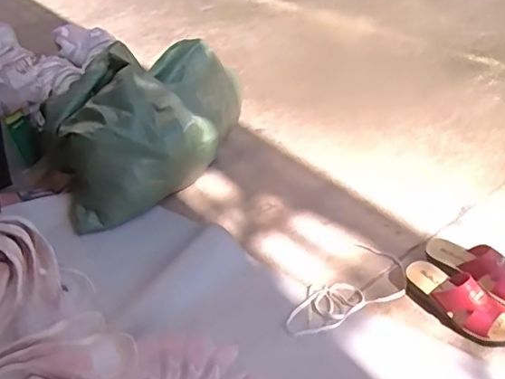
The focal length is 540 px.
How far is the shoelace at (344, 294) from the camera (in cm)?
106.3
